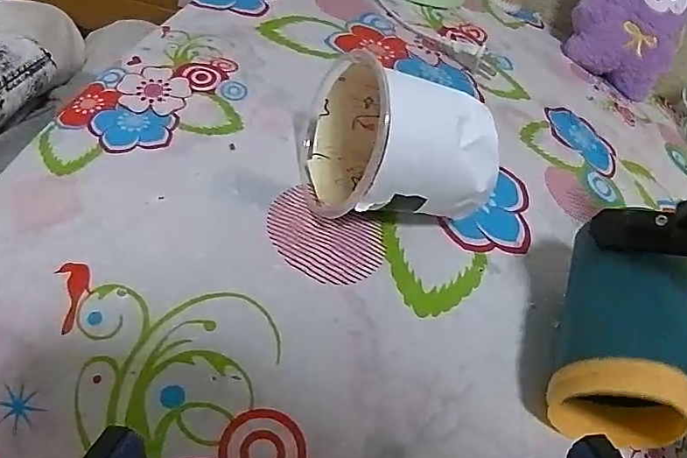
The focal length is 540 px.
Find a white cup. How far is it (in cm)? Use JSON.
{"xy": [403, 148], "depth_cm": 21.3}
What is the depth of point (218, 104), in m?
0.277
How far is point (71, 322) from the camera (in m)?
0.176
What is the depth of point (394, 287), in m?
0.241
